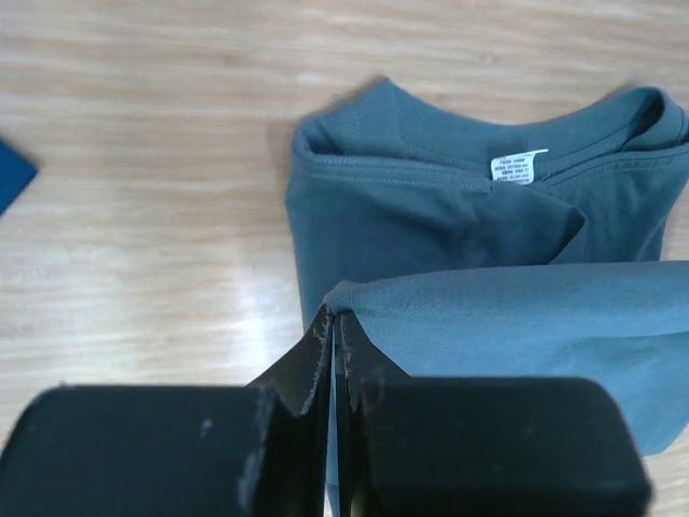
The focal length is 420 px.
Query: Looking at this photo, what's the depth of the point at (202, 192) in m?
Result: 0.203
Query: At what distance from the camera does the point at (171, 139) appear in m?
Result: 0.194
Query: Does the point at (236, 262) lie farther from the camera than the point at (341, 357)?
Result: yes
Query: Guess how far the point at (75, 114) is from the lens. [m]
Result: 0.181
